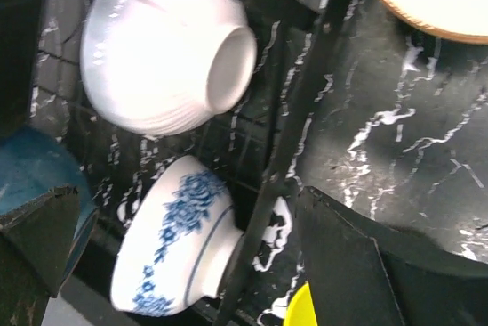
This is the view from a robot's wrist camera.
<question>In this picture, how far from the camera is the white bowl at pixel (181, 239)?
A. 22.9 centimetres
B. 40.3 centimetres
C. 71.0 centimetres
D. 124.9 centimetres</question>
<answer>A</answer>
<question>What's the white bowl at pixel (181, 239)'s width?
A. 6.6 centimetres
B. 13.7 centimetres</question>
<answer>A</answer>
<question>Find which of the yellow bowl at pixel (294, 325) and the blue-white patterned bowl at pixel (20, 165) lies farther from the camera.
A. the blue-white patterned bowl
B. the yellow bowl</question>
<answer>B</answer>
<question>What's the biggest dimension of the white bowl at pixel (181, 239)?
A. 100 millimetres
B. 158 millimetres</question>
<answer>A</answer>
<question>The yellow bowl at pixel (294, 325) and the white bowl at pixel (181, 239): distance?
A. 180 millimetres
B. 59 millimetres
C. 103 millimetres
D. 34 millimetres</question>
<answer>C</answer>
